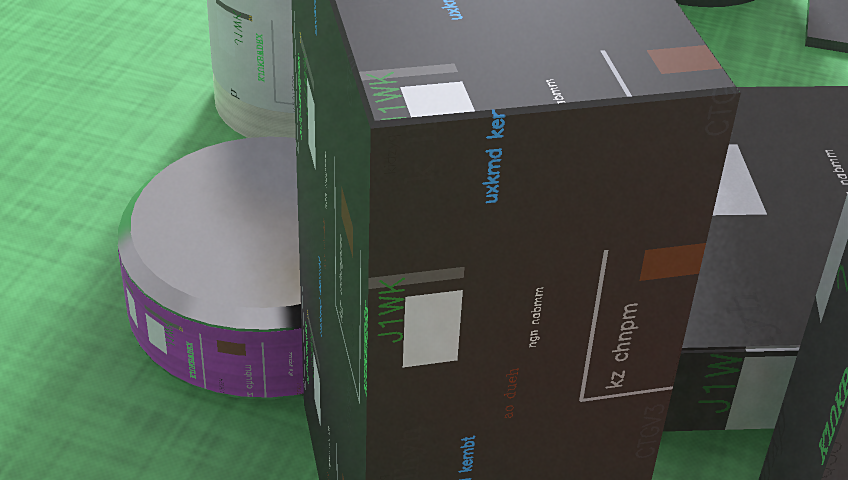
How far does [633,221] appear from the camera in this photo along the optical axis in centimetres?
22.4

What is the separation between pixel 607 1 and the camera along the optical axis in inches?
9.04

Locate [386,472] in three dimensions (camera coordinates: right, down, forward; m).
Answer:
(-0.007, 0.044, 0.252)

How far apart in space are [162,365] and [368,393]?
0.488 feet

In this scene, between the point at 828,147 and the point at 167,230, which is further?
the point at 828,147

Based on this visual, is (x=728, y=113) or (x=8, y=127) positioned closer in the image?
(x=728, y=113)

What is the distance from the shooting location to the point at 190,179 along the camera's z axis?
389 millimetres

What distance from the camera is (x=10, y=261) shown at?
1.348 ft

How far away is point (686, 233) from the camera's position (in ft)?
0.749

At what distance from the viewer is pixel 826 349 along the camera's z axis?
0.286 meters

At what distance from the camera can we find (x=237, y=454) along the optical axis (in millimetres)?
355

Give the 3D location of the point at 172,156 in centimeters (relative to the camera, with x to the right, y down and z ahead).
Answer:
(-8.7, -2.9, 45.5)

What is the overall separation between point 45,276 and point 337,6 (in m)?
0.214

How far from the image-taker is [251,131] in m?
0.462

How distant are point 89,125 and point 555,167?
0.958 feet

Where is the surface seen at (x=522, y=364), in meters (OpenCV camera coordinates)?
(0.018, 0.023, 0.241)

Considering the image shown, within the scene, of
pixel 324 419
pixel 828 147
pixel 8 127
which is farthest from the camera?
pixel 8 127

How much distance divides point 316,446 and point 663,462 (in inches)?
3.71

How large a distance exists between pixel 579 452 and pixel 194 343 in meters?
0.133

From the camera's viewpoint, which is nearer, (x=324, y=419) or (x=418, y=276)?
(x=418, y=276)

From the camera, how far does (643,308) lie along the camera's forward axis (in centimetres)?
23.8

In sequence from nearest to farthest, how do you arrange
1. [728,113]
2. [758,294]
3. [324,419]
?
[728,113]
[324,419]
[758,294]

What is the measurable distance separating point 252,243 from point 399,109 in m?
0.173
